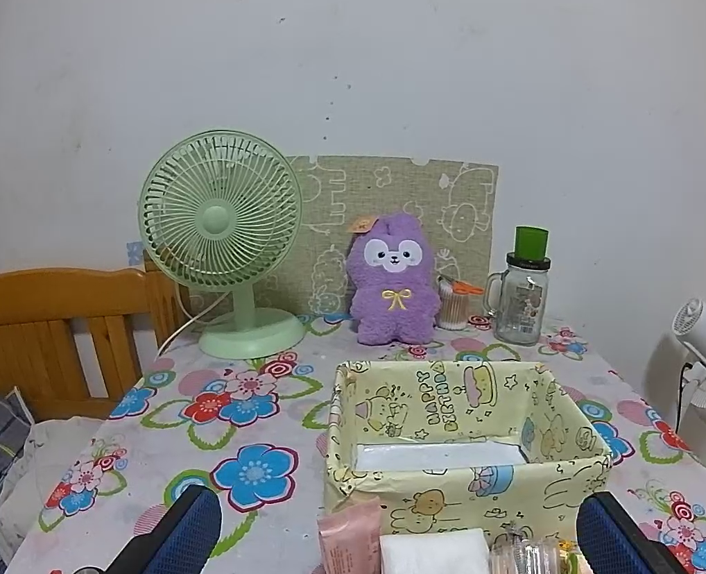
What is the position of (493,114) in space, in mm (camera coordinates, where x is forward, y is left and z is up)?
(685, -235, 315)

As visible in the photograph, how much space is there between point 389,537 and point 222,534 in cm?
15.6

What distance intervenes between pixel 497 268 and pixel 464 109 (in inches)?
11.78

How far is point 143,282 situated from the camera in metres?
0.725

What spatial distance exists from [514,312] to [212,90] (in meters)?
0.639

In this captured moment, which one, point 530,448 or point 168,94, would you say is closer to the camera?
point 530,448

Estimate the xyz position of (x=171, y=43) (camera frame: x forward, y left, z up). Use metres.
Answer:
(0.642, 0.337, 0.460)

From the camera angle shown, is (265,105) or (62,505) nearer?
(62,505)

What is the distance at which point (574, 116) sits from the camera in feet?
2.224

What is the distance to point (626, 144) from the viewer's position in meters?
0.685

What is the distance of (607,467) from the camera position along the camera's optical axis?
0.231 m

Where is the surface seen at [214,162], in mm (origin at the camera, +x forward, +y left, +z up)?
(499, 172, 159)

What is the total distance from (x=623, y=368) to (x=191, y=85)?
1.060m

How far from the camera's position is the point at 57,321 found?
75.4 centimetres

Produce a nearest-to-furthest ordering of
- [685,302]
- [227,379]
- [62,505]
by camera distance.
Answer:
[62,505] < [227,379] < [685,302]

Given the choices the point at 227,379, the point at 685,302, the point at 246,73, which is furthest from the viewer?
the point at 685,302

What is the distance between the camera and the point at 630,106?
663 millimetres

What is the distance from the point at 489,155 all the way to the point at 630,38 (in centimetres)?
42.4

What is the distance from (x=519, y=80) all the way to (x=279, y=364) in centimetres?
63.0

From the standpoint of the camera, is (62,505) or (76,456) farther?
(76,456)

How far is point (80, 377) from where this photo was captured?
0.804 meters

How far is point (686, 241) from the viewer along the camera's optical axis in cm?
73.3

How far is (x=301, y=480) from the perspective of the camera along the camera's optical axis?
1.182 ft
